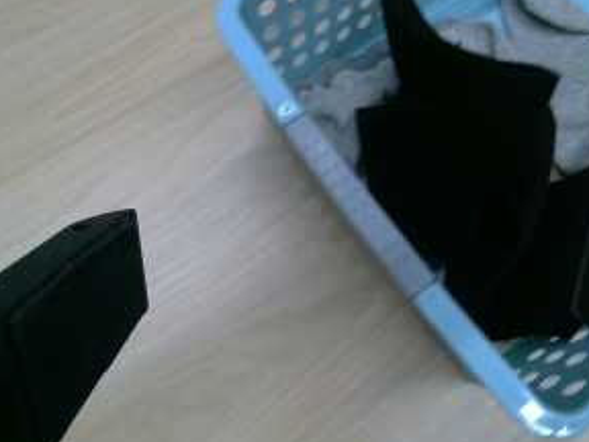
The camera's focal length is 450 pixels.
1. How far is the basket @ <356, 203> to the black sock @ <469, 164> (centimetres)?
about 6.6 cm
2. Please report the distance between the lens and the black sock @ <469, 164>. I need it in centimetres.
about 19.1 cm
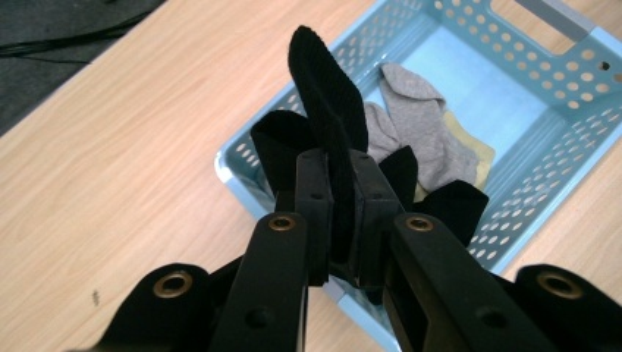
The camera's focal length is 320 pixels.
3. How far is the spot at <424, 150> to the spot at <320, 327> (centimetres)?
about 19.7 cm
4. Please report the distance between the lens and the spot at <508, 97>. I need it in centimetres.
about 33.1 cm
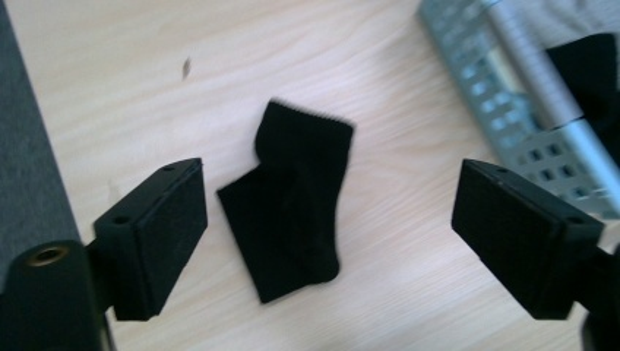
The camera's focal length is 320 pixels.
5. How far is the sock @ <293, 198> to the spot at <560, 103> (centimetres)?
about 16.9 cm
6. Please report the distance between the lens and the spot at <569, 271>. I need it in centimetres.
about 6.8 cm
